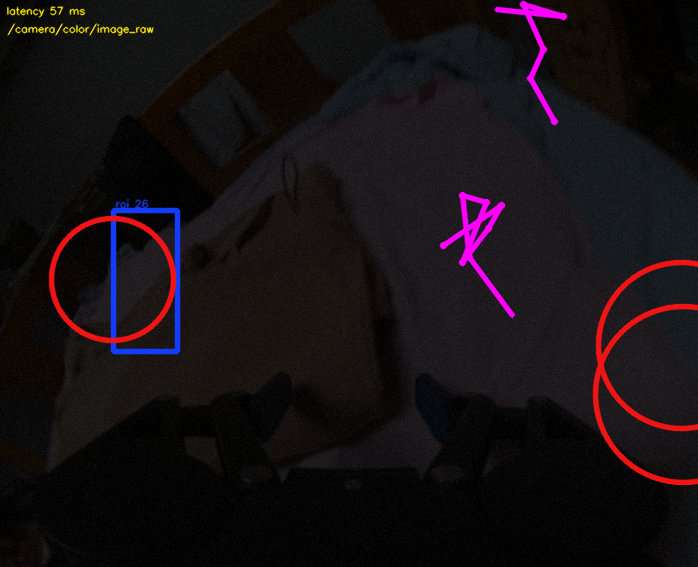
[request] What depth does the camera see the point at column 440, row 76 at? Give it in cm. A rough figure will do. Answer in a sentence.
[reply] Relative to the camera, the point at column 440, row 76 sits at a depth of 33 cm.
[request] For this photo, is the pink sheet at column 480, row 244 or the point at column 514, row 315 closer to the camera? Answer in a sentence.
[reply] Between the pink sheet at column 480, row 244 and the point at column 514, row 315, the lens is nearest to the point at column 514, row 315.
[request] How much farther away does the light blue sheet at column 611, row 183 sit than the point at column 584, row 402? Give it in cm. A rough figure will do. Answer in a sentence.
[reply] The depth of the light blue sheet at column 611, row 183 exceeds that of the point at column 584, row 402 by 6 cm.
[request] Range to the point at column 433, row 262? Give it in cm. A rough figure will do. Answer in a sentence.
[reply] The distance between the camera and the point at column 433, row 262 comes out to 22 cm.
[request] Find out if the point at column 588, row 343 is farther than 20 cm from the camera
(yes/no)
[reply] no
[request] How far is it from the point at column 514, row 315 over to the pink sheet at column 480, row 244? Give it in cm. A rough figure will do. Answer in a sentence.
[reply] The distance of the point at column 514, row 315 from the pink sheet at column 480, row 244 is about 5 cm.
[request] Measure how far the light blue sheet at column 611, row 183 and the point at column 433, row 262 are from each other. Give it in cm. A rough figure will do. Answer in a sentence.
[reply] The actual distance between the light blue sheet at column 611, row 183 and the point at column 433, row 262 is close to 15 cm.
